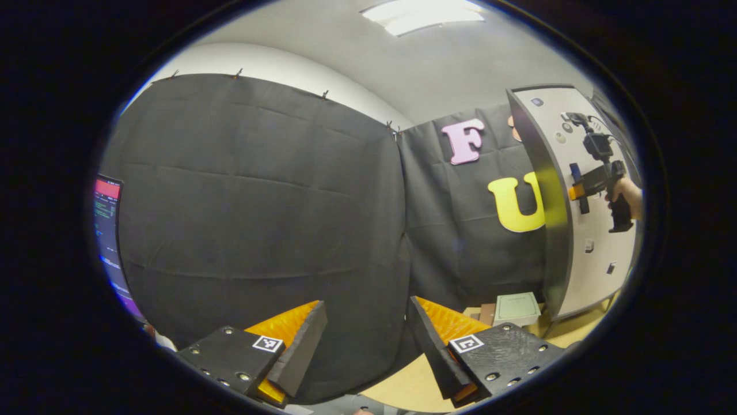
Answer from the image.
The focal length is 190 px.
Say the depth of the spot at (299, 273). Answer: 59.7 centimetres
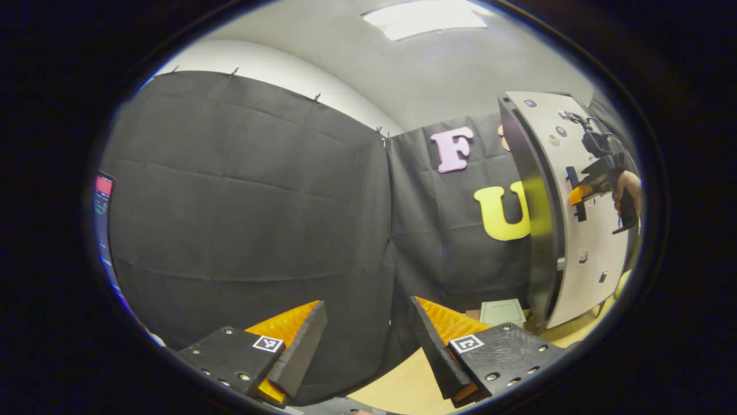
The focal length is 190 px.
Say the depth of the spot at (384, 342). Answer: 83.7 centimetres
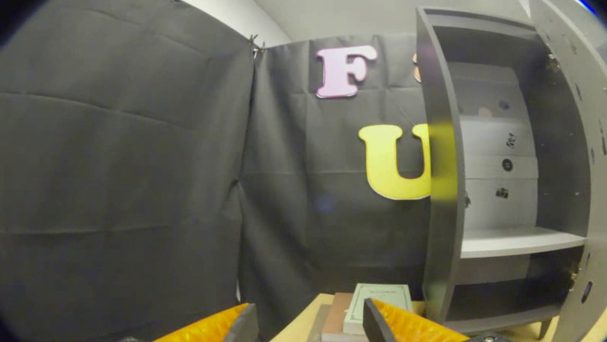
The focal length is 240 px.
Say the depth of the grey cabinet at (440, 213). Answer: 51.4 centimetres
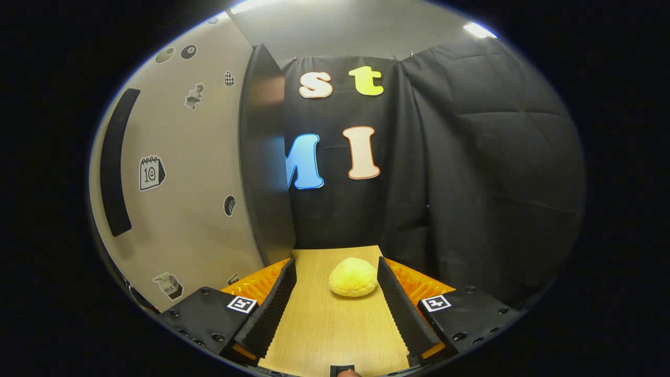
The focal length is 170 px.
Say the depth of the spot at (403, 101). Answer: 77.7 centimetres
